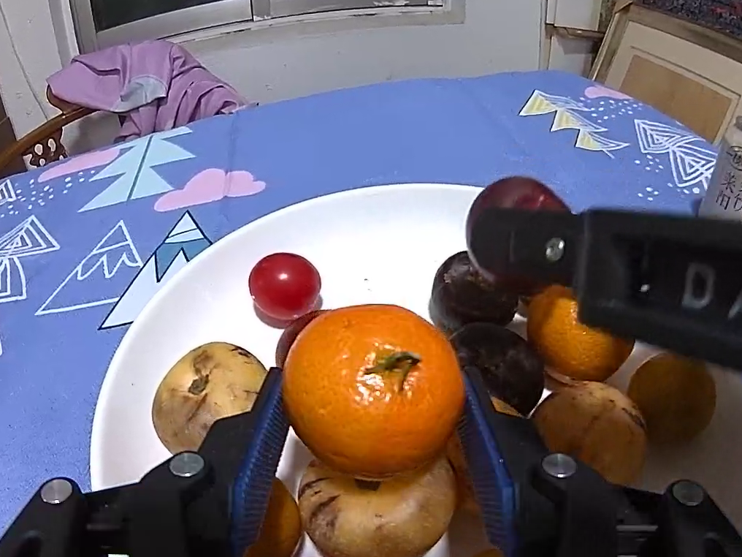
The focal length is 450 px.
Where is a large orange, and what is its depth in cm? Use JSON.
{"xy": [372, 382], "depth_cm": 9.5}
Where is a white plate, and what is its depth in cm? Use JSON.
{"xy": [376, 244], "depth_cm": 24.1}
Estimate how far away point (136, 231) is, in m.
0.289
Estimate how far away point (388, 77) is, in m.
1.248
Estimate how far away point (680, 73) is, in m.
0.946
